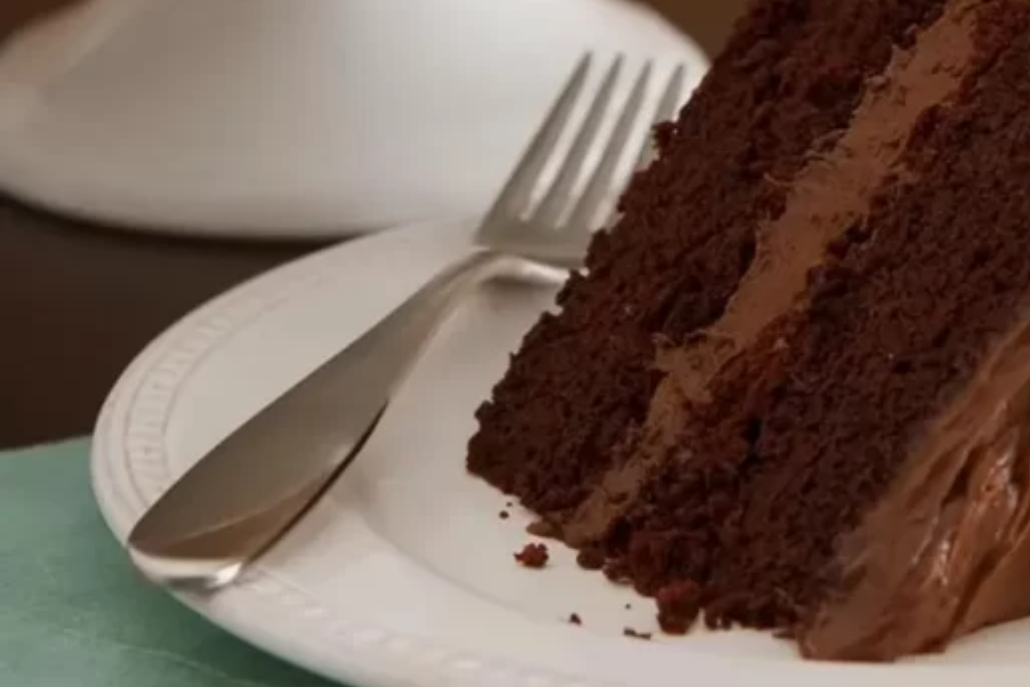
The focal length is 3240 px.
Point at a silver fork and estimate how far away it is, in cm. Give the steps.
Position in the image: (384, 356)
Opposite edges: (151, 577), (681, 71)
Span in the image = √((681 - 151)² + (577 - 71)²) = 733 px
True span ≈ 9.6 cm
Depth = focal length · true span / span in the image = 3240 · 9.6 / 733 = 42.4 cm
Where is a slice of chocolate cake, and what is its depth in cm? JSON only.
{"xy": [926, 288], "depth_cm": 42.7}
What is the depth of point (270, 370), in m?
0.45
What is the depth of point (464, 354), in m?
0.47
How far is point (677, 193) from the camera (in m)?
0.47
